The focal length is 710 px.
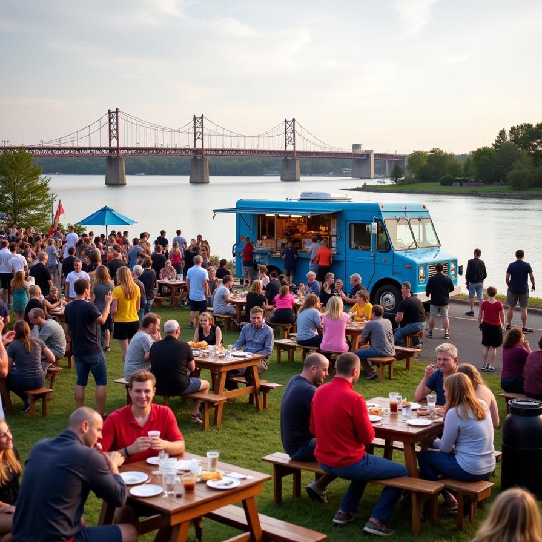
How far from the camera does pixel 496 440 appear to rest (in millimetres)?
8090

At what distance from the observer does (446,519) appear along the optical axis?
6.08 metres

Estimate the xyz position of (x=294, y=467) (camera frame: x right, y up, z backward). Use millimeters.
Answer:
(206, -1715, -6218)

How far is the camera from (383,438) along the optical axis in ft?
21.3

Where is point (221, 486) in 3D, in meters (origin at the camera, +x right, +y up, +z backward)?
(-0.33, -1.45, -4.77)

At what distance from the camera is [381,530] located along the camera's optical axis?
18.8ft

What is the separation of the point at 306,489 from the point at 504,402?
4158 mm

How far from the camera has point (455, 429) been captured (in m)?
5.83

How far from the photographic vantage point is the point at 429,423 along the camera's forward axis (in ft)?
21.2

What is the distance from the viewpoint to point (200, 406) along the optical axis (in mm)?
9247

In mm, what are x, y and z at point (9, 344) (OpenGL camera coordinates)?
(-3347, -948, -9071)

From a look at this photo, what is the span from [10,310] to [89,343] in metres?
9.15

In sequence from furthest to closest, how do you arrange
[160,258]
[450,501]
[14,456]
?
[160,258] → [450,501] → [14,456]

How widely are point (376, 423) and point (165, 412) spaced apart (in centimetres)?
208

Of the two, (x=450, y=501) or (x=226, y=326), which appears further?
(x=226, y=326)

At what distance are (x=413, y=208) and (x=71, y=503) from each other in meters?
14.2

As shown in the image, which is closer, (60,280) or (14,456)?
(14,456)

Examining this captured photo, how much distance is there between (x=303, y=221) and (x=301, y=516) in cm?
1338

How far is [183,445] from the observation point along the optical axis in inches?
215

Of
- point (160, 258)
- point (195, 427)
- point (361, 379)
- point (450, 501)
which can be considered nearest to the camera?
point (450, 501)

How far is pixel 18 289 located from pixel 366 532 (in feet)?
28.2

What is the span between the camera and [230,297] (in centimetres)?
1464

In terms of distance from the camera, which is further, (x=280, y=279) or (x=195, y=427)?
(x=280, y=279)
